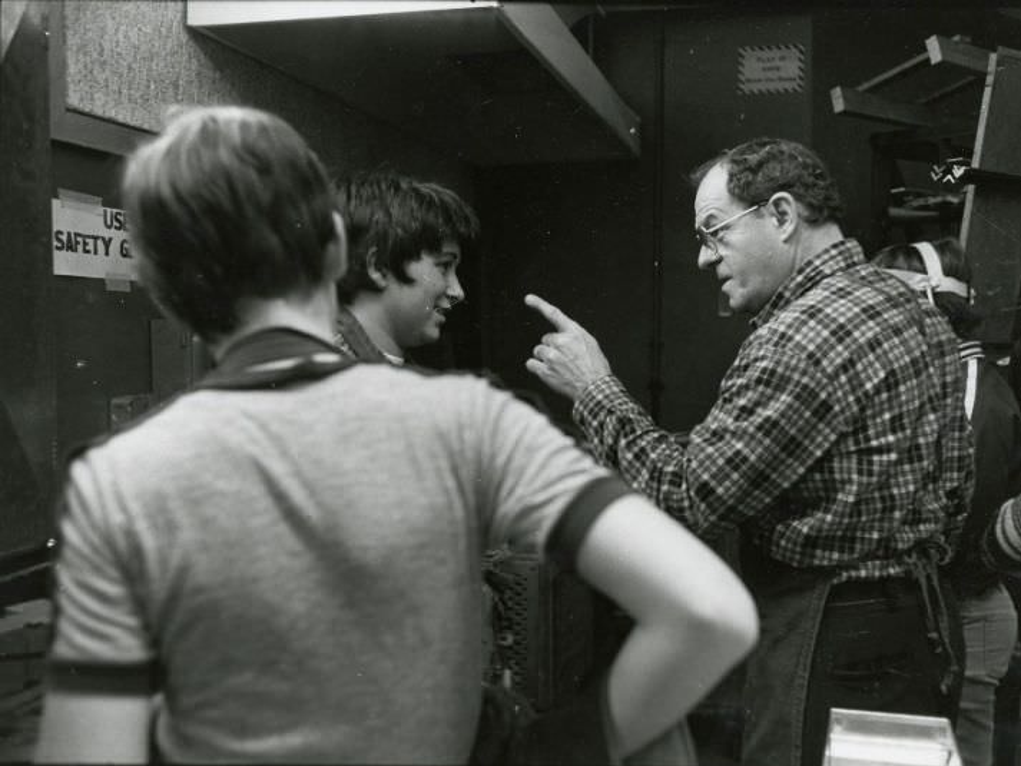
The boy with back to camera at column 328, row 514 is roughly 46 cm across.
The width of the plaid flannel shirt is 46 cm.
